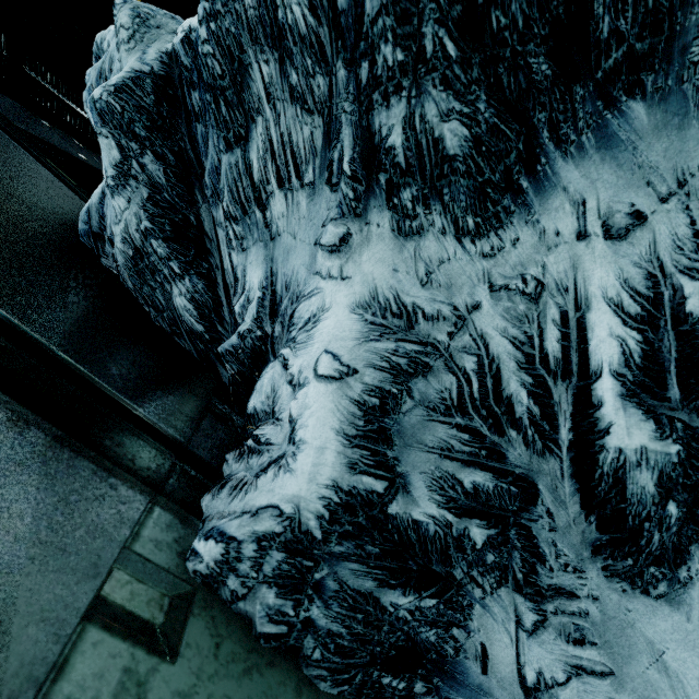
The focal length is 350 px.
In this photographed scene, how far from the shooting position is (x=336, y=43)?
82 cm

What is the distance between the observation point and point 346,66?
2.72ft

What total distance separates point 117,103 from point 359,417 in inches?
55.7

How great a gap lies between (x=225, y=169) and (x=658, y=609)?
169cm

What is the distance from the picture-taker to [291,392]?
1014 mm

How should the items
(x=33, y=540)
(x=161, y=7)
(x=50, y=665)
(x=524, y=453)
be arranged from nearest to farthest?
(x=50, y=665)
(x=33, y=540)
(x=524, y=453)
(x=161, y=7)

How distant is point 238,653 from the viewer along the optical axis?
2.15ft

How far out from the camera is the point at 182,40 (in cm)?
112

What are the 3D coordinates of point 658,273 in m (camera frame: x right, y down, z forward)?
(0.69, -0.17, 0.78)

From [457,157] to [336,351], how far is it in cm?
51

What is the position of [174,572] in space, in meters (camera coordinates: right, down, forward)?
(-0.34, 0.44, 0.68)

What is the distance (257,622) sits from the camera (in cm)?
70

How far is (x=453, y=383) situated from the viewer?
858mm

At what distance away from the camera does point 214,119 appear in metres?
1.11

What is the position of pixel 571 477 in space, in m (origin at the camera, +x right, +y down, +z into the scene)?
(0.53, 0.30, 0.83)

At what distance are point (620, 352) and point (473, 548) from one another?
543 mm

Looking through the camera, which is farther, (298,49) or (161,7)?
(161,7)

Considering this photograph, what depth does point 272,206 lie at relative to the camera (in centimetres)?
112

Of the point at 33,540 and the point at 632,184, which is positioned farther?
the point at 632,184

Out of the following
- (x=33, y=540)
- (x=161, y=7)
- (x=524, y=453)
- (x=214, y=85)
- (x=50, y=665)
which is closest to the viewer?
(x=50, y=665)

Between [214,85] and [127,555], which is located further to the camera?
[214,85]

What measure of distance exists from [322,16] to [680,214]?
0.93m

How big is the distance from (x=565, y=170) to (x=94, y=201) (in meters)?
1.85
